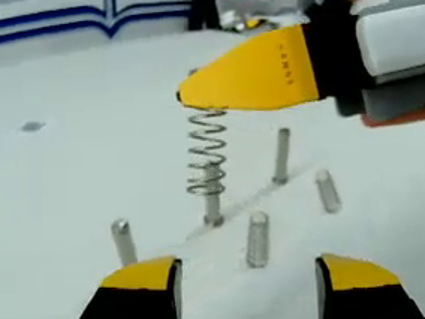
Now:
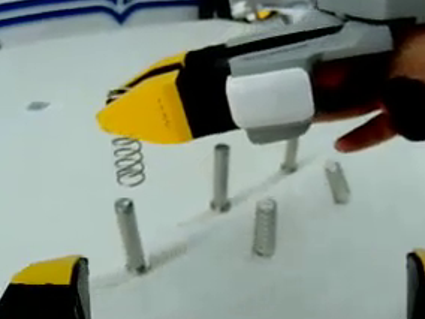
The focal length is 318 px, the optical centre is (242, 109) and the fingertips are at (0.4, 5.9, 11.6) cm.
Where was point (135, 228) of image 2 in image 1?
[131, 247]
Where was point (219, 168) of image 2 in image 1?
[211, 184]
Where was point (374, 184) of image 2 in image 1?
[364, 191]
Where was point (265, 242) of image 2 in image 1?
[259, 253]
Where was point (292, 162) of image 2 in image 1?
[283, 174]
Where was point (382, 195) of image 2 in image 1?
[372, 201]
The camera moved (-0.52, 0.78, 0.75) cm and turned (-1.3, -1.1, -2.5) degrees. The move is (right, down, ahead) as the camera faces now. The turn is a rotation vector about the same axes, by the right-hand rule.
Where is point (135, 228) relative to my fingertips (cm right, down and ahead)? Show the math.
In image 1: (131, 247)
Lens distortion: too large to triangulate
Depth ≈ 16.9 cm
Right of the camera ≈ -6.3 cm
Down from the camera ≈ 6.9 cm
Offset = (right, down, depth) − fingertips = (-6.3, 6.9, 16.9) − (0.4, 5.9, 11.6) = (-6.7, 1.0, 5.3) cm
Between the fingers? no
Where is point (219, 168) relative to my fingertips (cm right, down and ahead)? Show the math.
In image 1: (211, 184)
Lens distortion: small
With the camera's turn undone = (211, 184) rotated by (1.3, 1.1, 2.5) degrees = (214, 175)
Shift in y = 175 − 168 = 7 px, too small to triangulate
Depth ≈ 23.4 cm
Right of the camera = (x − centre x) × depth ÷ focal length = (219 − 242) × 23.4 ÷ 318 = -1.7 cm
Down from the camera = (y − centre y) × depth ÷ focal length = (168 − 109) × 23.4 ÷ 318 = 4.3 cm
Offset = (right, down, depth) − fingertips = (-1.7, 4.3, 23.4) − (0.4, 5.9, 11.6) = (-2.1, -1.6, 11.8) cm
Between the fingers? no
